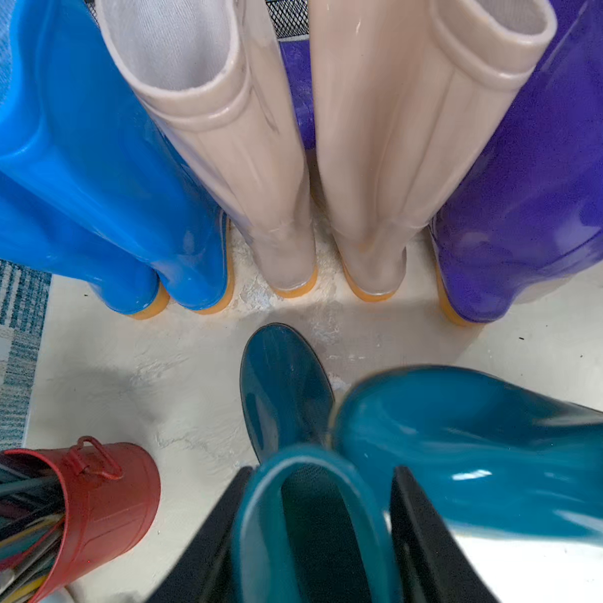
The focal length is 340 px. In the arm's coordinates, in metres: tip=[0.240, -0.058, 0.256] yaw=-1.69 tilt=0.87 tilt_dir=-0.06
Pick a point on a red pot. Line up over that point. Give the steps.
Red pot: at (110, 501)
Where the gripper would land: (346, 456)
Error right in the image ≈ -0.178 m
Error up in the image ≈ -0.027 m
Image right, in the arm's axes = (cos(yaw), sin(yaw)) = (cos(-1.69), sin(-1.69)) = (-0.119, -0.993)
Image up, in the arm's axes = (-sin(yaw), cos(yaw)) = (0.993, -0.119)
Move = error right × image right + error up × image up = -0.178 × (-0.119, -0.993) + (-0.027) × (0.993, -0.119) = (-0.006, 0.180) m
Target = tip + move = (0.240, -0.058) + (-0.006, 0.180) = (0.234, 0.122) m
Distance to move = √((-0.006)² + 0.180²) = 0.180 m
Lined up before the move (within 0.02 m)? 0.180 ≥ 0.02, so no
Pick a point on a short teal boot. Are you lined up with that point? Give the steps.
Short teal boot: at (286, 385)
Where the gripper would land: (346, 456)
Error right in the image ≈ -0.051 m
Error up in the image ≈ 0.055 m
Image right, in the arm's axes = (cos(yaw), sin(yaw)) = (cos(-1.69), sin(-1.69)) = (-0.119, -0.993)
Image up, in the arm's axes = (-sin(yaw), cos(yaw)) = (0.993, -0.119)
Move = error right × image right + error up × image up = -0.051 × (-0.119, -0.993) + 0.055 × (0.993, -0.119) = (0.061, 0.044) m
Target = tip + move = (0.240, -0.058) + (0.061, 0.044) = (0.301, -0.014) m
Distance to move = √(0.061² + 0.044²) = 0.075 m
Lined up (within 0.02 m)? 0.075 ≥ 0.02, so no
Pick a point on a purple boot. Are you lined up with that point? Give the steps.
Purple boot: at (593, 157)
Where the gripper would land: (346, 456)
Error right in the image ≈ 0.110 m
Error up in the image ≈ 0.111 m
Image right, in the arm's axes = (cos(yaw), sin(yaw)) = (cos(-1.69), sin(-1.69)) = (-0.119, -0.993)
Image up, in the arm's axes = (-sin(yaw), cos(yaw)) = (0.993, -0.119)
Move = error right × image right + error up × image up = 0.110 × (-0.119, -0.993) + 0.111 × (0.993, -0.119) = (0.097, -0.122) m
Target = tip + move = (0.240, -0.058) + (0.097, -0.122) = (0.337, -0.180) m
Distance to move = √(0.097² + (-0.122)²) = 0.156 m
Lined up (within 0.02 m)? 0.156 ≥ 0.02, so no
